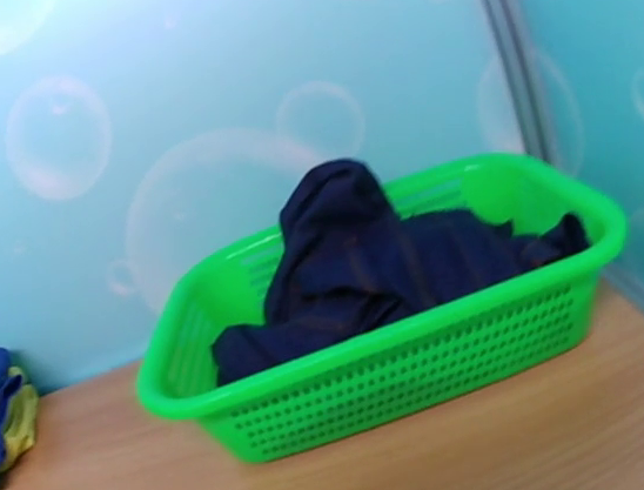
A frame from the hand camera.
How distant is the surface at x=194, y=246 from the surface at x=142, y=199 (centimetres)? Return JSON.

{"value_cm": 8.7}

please estimate depth for the surface at x=132, y=66
(Unit: centimetres) Return JSON.

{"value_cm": 51.1}

Any idea how far the surface at x=364, y=401 is from the surface at x=440, y=388 (centimetres)? Return JSON.

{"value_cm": 5.3}

Depth estimate for the surface at x=142, y=199, please. (Unit: centimetres) Return JSON.

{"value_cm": 56.5}

The surface at x=639, y=232 further away than the surface at x=440, y=388? Return JSON.

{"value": true}

What is the distance between the camera and the surface at x=364, y=401 (centimetres)? Return JSON.

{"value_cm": 31.4}

